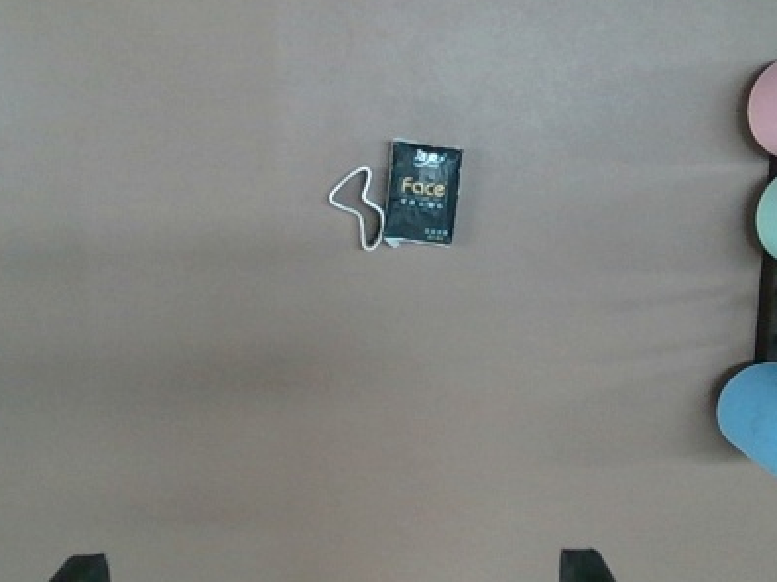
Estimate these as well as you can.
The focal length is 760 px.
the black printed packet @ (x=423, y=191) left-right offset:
4.2 centimeters right
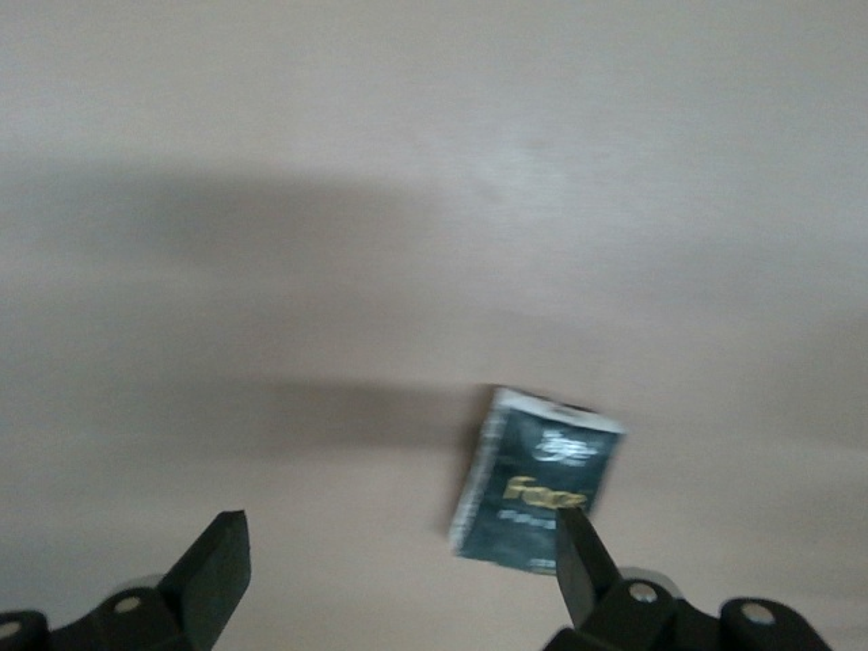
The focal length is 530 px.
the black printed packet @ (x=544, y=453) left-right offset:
5.5 centimeters right
